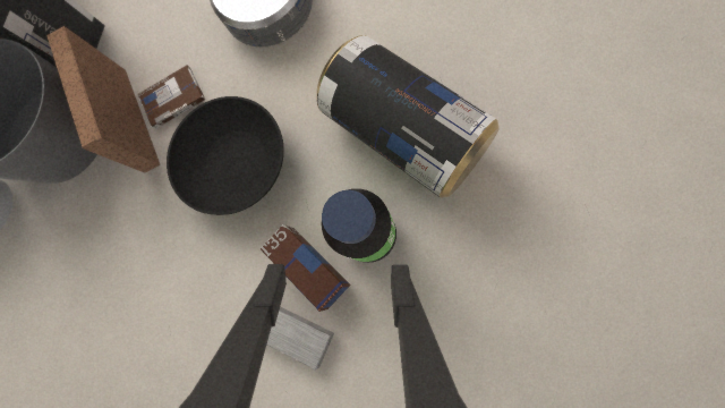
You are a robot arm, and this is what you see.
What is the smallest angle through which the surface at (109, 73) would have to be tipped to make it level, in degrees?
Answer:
90
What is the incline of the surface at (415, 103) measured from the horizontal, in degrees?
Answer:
2
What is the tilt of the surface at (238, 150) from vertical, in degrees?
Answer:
90
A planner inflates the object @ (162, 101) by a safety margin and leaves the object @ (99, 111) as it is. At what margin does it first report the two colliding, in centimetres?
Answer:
0.5
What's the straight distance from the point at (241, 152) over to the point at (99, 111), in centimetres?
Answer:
10.7
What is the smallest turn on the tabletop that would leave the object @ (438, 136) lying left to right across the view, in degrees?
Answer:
39
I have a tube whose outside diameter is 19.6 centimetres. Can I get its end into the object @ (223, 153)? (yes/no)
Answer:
No.
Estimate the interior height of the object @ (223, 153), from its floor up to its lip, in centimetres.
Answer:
2.2
